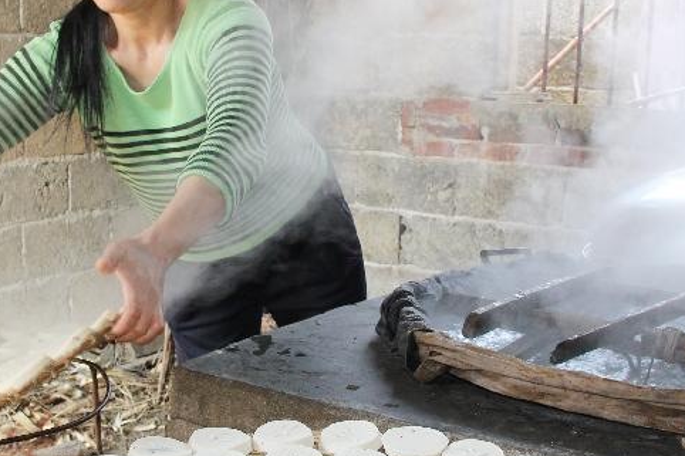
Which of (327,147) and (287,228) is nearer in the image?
(287,228)

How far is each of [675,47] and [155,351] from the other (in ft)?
9.80

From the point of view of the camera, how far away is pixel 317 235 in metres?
3.21

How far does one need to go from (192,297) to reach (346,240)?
519mm

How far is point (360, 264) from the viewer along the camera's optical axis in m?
3.32

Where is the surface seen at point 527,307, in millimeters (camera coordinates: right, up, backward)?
(457, -198, -2568)

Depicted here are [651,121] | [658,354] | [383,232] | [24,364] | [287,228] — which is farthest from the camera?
[383,232]

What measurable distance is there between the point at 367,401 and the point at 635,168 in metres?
2.54

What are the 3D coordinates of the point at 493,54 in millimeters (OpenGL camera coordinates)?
(682, 785, -4735)

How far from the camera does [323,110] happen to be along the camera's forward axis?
5228mm

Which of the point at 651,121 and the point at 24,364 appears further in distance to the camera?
the point at 651,121

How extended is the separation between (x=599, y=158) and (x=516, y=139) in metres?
0.39

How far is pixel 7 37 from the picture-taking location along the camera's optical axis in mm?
4581

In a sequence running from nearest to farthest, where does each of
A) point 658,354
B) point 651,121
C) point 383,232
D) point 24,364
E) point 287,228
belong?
1. point 24,364
2. point 658,354
3. point 287,228
4. point 651,121
5. point 383,232

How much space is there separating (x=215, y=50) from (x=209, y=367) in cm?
80

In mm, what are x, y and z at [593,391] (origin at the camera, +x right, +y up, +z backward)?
(497, -326, -2067)

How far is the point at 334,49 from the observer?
518 centimetres

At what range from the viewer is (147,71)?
2.76 m

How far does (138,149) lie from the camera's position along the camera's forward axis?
2.80 meters

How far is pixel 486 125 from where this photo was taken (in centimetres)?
471

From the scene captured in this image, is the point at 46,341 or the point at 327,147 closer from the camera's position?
the point at 46,341

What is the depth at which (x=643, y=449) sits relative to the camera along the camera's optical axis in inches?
77.2

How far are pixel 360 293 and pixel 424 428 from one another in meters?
1.39
